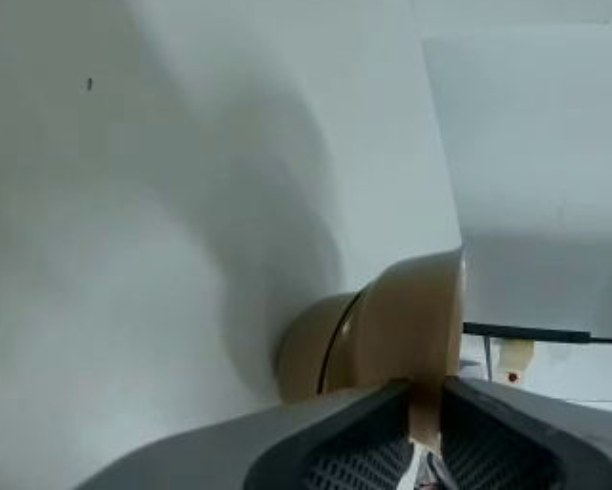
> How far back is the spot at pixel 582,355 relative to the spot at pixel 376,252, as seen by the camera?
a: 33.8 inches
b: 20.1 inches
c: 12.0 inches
c
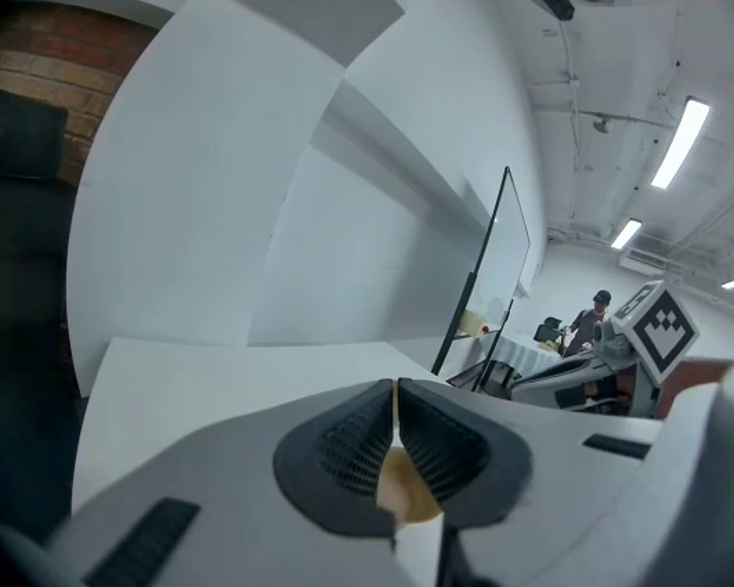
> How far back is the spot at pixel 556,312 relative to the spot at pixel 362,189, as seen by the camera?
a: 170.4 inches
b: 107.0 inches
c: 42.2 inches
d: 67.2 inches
b
